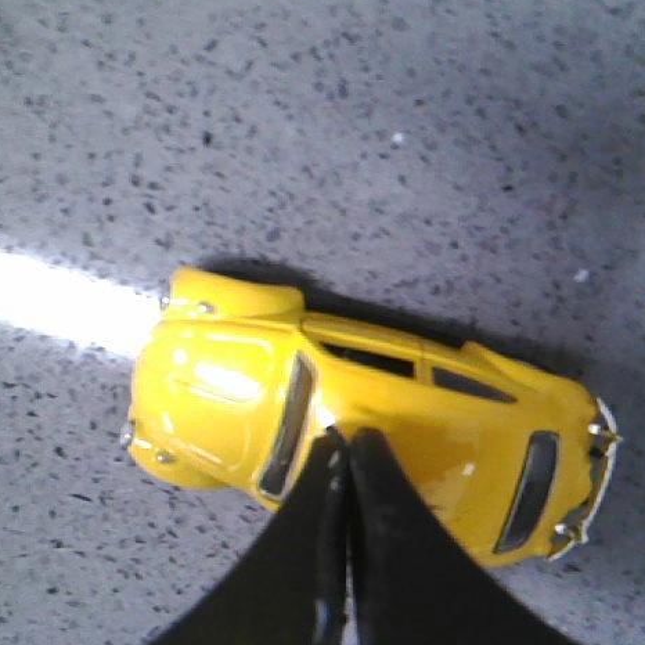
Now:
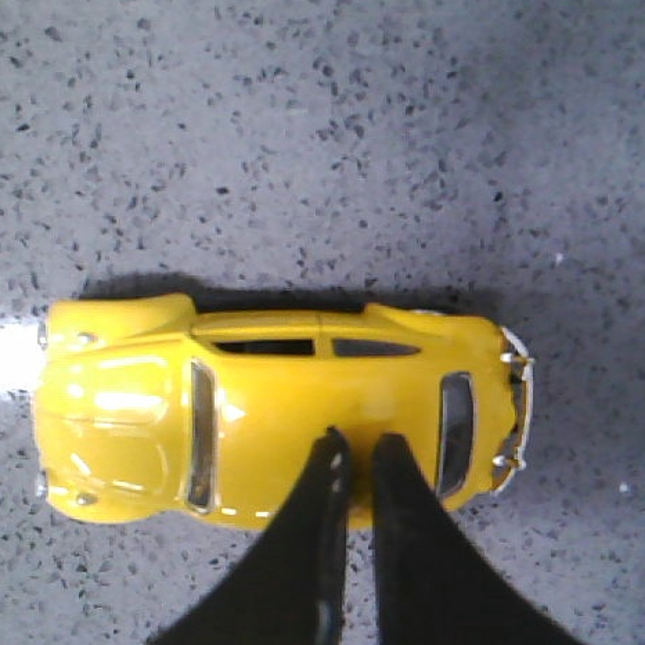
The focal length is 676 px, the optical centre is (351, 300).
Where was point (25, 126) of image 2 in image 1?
[507, 185]
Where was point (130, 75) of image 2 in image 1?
[612, 159]
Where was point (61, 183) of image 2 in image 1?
[522, 242]
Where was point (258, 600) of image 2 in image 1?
on the gripper
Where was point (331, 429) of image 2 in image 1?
moved
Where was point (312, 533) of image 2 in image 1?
on the gripper
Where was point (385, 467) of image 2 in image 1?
on the gripper
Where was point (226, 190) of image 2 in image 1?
out of view
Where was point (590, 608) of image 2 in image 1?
out of view
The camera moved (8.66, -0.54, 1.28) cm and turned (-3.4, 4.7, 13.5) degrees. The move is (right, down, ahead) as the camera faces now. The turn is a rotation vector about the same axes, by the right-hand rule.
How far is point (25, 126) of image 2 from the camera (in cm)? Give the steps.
Same point in image 1: (507, 185)
Lens distortion: small
With the camera's turn undone = (507, 185) rotated by (3.4, -4.7, -13.5) degrees = (416, 119)
Disparity in x = 416 - 25 = 391 px
Pixels from centre = 416 - 351 = 65 px
Depth = (focal length × move right - pixels from centre × move ahead) / disparity = (676 × 8.66 - 65 × 1.28) / 391 = (5854.16 - 83.2) / 391 = 5770.96 / 391 = 14.8 cm
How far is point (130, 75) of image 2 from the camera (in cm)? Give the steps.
Same point in image 1: (612, 159)
Lens distortion: small
With the camera's turn undone = (612, 159) rotated by (3.4, -4.7, -13.5) degrees = (510, 71)
Disparity in x = 510 - 130 = 380 px
Pixels from centre = 510 - 351 = 159 px
Depth = (focal length × move right - pixels from centre × move ahead) / disparity = (676 × 8.66 - 159 × 1.28) / 380 = (5854.16 - 203.52) / 380 = 5650.64 / 380 = 14.9 cm
